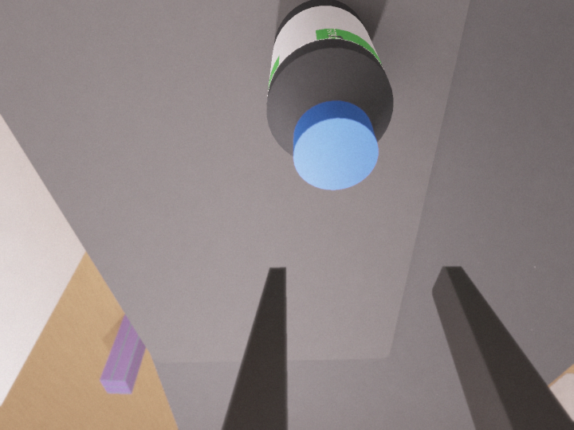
[INFO] point 49,25 left or right of hand: left
[INFO] the bottle lateral offset from the jaws: 0.4 cm left
[INFO] jaw tips to point 295,317 forward along the gripper's axis: 15.2 cm
[INFO] claw tip to point 308,151 distance: 5.3 cm
[INFO] TCP approach offset of the bottle: 6.9 cm
